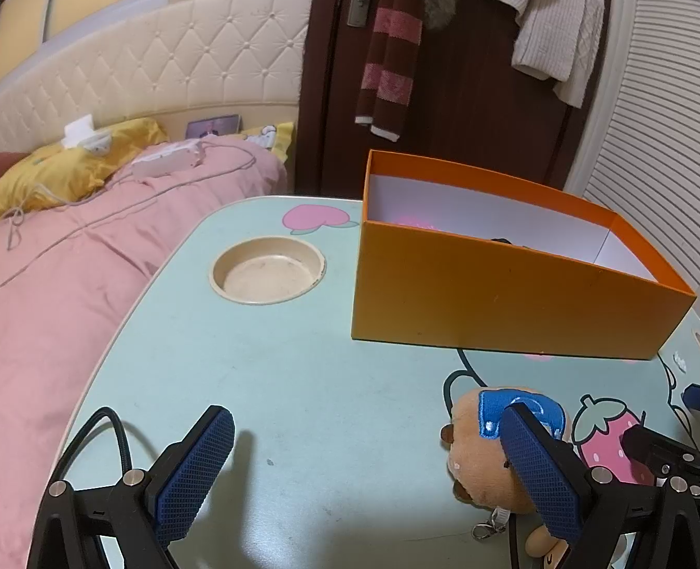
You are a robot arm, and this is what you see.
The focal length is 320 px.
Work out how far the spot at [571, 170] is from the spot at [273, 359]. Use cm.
99.4 centimetres
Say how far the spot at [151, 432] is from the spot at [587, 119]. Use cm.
107.9 centimetres
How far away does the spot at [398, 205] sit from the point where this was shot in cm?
24.2 centimetres
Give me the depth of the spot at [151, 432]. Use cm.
10.8 centimetres
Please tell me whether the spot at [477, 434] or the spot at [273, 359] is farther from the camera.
the spot at [273, 359]
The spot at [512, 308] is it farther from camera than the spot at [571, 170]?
nope
